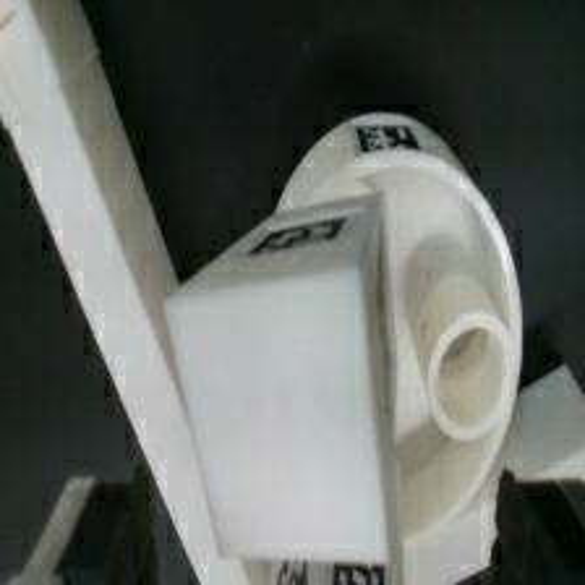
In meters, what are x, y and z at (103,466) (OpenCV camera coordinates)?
(-0.096, 0.050, 0.205)

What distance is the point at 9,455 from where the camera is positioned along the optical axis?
0.203 meters

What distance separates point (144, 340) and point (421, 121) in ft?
0.384

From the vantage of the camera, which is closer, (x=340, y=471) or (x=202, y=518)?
(x=340, y=471)

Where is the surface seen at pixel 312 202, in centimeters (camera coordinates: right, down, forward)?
(0.5, -1.6, 14.1)

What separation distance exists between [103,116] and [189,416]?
0.334ft

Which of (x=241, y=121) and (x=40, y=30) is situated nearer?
(x=40, y=30)

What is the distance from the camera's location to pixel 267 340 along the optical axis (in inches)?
2.72

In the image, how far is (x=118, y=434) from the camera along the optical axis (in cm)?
20.1

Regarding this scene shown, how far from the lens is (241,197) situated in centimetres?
17.1

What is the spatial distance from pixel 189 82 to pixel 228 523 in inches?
4.28

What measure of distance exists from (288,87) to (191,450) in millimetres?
90

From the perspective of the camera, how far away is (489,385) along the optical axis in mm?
163

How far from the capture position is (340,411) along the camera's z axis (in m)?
0.069

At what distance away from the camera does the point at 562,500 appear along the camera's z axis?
73 millimetres

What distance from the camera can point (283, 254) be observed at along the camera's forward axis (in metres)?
0.079

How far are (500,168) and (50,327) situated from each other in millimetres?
197

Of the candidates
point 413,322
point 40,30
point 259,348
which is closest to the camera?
point 259,348

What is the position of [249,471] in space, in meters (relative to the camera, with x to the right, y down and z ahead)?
(-0.009, 0.019, 0.077)

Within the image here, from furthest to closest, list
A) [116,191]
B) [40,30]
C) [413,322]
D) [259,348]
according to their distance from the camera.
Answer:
[413,322]
[116,191]
[40,30]
[259,348]

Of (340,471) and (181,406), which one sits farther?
(181,406)

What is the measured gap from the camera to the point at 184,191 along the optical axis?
0.170m

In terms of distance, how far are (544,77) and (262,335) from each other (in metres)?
0.145
